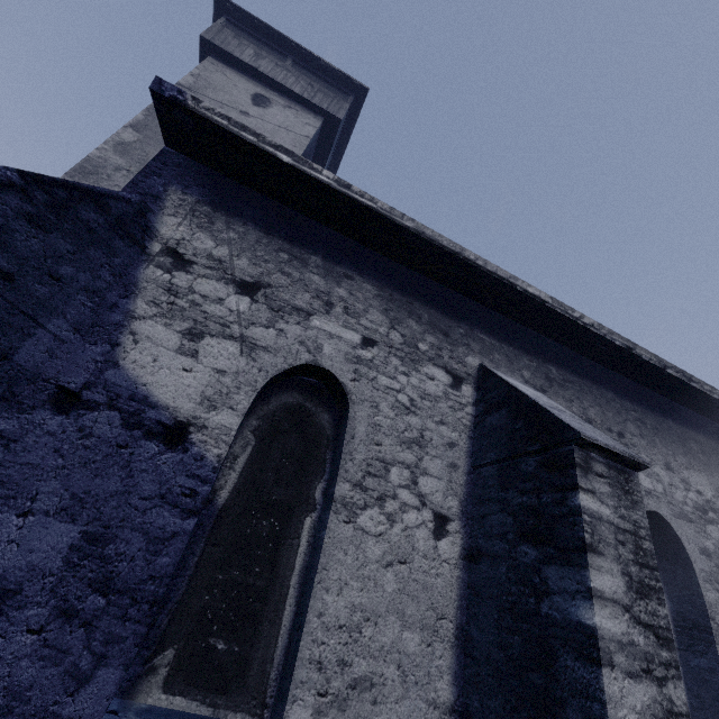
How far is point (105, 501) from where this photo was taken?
242 centimetres

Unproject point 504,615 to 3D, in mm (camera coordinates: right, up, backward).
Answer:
(1064, -1869, -2629)

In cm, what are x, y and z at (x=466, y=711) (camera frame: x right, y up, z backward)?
(78, -257, -262)

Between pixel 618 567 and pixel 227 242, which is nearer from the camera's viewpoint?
pixel 618 567

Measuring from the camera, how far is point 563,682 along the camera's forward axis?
2092mm

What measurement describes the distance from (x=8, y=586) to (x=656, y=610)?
3908 millimetres

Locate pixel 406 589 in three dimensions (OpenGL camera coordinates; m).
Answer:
(0.37, -1.85, -2.89)

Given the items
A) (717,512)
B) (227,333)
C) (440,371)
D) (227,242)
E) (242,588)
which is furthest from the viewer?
(717,512)

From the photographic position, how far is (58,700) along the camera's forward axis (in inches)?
77.9

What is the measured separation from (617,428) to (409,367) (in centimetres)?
306

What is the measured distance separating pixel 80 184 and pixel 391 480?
11.5 feet

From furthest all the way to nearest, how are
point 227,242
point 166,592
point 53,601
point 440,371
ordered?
point 440,371
point 227,242
point 166,592
point 53,601

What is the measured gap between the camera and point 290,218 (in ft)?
13.6

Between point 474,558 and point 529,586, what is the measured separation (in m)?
0.64

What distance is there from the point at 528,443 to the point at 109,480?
3.19 m

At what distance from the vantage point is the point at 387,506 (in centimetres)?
312

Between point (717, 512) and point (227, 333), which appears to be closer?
point (227, 333)

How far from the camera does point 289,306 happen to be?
3625 mm

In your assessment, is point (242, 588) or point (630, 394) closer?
point (242, 588)

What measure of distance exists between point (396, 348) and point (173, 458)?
232cm

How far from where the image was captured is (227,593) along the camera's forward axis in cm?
272

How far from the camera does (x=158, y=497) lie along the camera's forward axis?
2541 millimetres

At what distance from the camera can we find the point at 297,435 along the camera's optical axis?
3424 mm
